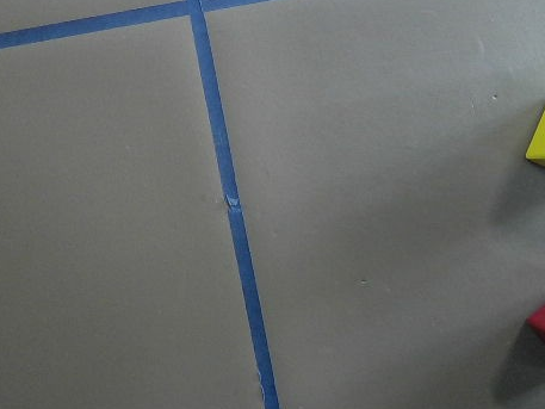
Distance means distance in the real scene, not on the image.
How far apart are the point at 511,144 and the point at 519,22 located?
0.084m

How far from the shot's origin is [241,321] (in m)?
0.376

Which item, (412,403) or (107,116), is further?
(412,403)

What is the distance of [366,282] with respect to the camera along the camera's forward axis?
0.381m

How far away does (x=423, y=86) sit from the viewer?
0.377 metres

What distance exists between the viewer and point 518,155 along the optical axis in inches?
15.12

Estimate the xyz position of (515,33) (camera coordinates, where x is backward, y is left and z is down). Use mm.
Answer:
(-379, -166, -117)

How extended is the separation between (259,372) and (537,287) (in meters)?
0.201

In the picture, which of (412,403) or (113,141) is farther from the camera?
(412,403)

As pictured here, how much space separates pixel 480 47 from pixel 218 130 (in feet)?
0.613

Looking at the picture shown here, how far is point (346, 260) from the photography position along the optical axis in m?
0.380

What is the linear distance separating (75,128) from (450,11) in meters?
0.264

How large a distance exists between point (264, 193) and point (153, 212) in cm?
7.5

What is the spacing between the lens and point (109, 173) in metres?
0.365

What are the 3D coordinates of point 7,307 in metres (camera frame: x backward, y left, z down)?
(-0.365, 0.175, 0.068)

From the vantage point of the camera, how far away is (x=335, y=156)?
1.231ft

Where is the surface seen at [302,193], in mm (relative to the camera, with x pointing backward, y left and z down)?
(-375, -20, -7)

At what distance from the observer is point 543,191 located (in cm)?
38.7

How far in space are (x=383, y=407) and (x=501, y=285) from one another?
0.117 metres

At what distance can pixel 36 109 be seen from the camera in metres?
0.359
